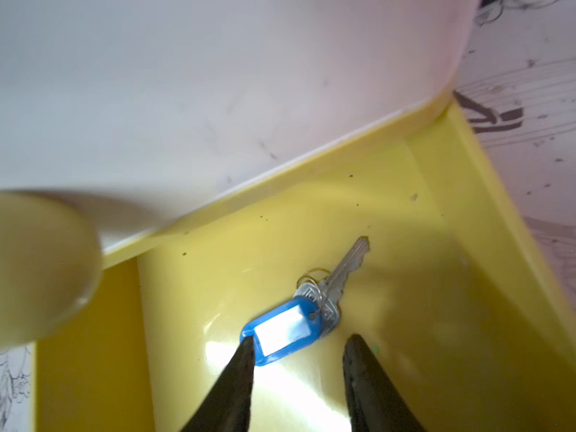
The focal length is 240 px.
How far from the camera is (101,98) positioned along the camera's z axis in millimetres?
50

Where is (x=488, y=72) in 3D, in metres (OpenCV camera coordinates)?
(0.102, -0.068, 0.116)

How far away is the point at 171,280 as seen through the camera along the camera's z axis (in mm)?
161

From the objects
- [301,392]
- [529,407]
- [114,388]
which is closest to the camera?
[529,407]

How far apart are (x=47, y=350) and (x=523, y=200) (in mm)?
225

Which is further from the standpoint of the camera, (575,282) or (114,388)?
(114,388)

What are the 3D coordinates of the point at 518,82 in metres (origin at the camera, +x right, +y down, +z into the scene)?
(0.112, -0.060, 0.110)

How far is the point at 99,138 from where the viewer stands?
0.179ft

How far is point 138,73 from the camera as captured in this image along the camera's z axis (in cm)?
4.8

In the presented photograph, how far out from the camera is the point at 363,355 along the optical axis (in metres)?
0.08

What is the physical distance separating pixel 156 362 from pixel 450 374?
0.16 m

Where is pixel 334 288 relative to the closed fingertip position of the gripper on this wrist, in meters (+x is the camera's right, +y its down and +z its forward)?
(0.018, -0.015, 0.026)

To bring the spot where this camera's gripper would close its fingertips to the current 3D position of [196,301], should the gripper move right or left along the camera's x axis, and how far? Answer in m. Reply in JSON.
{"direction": "left", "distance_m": 0.061}

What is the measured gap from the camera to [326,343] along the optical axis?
120 millimetres

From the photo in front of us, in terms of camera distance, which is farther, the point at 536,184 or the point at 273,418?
the point at 273,418

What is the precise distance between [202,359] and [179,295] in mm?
38

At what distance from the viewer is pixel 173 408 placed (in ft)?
0.48

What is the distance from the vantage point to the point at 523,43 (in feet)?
0.37

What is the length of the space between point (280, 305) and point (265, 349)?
2.1 centimetres

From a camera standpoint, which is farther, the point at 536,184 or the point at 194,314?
the point at 194,314

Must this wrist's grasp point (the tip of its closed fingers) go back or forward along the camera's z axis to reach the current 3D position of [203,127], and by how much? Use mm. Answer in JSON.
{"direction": "back", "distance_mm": 40}

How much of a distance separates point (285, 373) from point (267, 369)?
0.034 ft

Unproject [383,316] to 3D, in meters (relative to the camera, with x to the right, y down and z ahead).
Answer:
(0.045, 0.044, 0.112)

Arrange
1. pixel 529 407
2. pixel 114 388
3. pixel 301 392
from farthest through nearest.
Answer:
pixel 114 388 > pixel 301 392 > pixel 529 407

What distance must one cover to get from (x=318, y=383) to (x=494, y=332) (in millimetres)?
79

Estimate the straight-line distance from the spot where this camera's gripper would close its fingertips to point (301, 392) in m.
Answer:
0.04

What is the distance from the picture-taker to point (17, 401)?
214 millimetres
